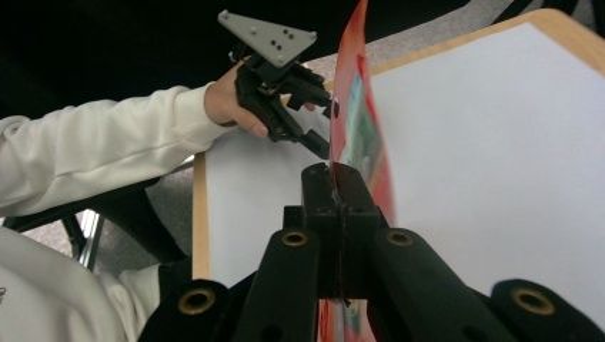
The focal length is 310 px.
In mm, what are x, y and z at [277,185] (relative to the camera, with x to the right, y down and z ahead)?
(-31, 19, 389)

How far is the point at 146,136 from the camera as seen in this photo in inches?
16.09

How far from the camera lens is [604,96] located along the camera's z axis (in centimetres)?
34.5

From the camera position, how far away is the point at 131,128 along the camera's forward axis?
1.332 feet

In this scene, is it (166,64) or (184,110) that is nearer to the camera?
(184,110)

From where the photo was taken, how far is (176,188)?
51.96 inches

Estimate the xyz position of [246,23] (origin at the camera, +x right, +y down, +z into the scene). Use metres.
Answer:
(-0.057, -0.149, 0.313)

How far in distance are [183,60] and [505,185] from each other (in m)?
1.011

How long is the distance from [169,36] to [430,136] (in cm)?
89.5

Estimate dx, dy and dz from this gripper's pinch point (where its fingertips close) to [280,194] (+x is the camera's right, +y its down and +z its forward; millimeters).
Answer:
(-35, 23, 269)

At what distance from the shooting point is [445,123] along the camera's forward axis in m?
0.378

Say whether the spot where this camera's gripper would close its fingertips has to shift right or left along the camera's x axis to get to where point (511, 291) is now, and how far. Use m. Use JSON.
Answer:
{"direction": "right", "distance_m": 0.030}

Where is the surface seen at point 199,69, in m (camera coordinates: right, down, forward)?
(-0.355, -0.351, 1.067)

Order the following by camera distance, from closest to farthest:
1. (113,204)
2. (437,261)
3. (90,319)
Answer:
(437,261)
(90,319)
(113,204)

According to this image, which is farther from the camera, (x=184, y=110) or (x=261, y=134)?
(x=184, y=110)

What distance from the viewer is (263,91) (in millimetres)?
346

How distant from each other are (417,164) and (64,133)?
44.7 centimetres

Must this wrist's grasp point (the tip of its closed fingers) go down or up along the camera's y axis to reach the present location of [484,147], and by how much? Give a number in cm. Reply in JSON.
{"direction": "up", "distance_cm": 3.3}

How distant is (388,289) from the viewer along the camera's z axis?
5.9 cm

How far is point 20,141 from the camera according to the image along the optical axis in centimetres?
40.0

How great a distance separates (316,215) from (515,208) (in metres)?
0.305

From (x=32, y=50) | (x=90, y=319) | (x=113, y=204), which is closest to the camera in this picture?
(x=90, y=319)

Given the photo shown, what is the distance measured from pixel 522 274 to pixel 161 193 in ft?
4.349

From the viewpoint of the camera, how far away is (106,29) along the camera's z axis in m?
0.898

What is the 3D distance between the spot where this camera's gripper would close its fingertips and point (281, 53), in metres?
0.249

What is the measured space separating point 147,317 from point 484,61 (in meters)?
0.577

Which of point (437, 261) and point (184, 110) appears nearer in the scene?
point (437, 261)
